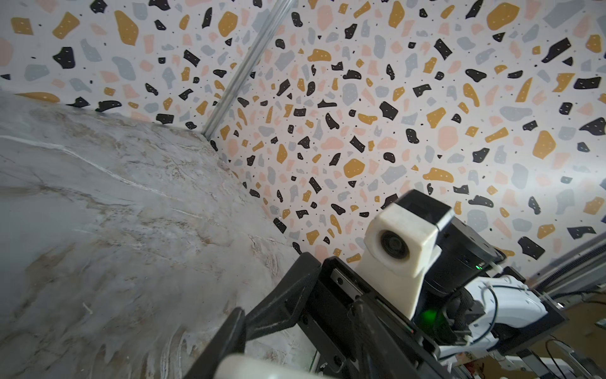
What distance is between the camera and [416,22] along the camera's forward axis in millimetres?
586

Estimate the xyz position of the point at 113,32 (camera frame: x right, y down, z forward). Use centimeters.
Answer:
(-38.8, -32.7, 44.5)

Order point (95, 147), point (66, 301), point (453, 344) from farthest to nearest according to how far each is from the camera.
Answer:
point (95, 147) → point (66, 301) → point (453, 344)

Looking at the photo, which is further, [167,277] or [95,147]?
[95,147]

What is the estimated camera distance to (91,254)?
12.05 inches

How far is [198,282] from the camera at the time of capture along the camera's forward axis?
1.281 feet

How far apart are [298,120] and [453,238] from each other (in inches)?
24.44

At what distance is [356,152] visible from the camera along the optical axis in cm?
67.4

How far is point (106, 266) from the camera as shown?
0.310m

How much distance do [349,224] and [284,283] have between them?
22.36 inches

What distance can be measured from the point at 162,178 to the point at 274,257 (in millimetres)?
332

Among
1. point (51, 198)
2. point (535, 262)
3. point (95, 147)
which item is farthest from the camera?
point (535, 262)

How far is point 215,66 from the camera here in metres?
0.663

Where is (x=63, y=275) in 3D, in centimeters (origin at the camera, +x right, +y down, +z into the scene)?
(-30.1, 9.0, 27.2)

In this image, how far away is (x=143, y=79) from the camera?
548 millimetres

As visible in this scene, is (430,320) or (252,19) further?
(252,19)

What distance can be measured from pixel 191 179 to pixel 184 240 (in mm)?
195

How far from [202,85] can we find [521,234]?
3.288 ft

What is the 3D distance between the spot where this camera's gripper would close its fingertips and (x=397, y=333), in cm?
8.9

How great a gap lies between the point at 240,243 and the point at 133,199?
0.775ft

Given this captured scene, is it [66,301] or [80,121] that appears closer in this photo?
[66,301]

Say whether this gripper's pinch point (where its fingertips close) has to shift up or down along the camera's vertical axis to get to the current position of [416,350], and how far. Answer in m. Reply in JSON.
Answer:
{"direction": "down", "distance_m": 0.039}

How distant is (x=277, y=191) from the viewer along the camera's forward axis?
0.775m

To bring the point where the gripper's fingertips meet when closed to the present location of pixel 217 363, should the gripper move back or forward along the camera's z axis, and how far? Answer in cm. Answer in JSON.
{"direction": "back", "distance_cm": 3.0}

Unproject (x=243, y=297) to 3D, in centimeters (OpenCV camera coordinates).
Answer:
(-11.4, 18.9, 43.6)

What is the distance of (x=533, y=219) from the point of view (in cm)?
55.1

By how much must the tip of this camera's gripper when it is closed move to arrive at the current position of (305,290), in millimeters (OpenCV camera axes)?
(6, 21, 86)
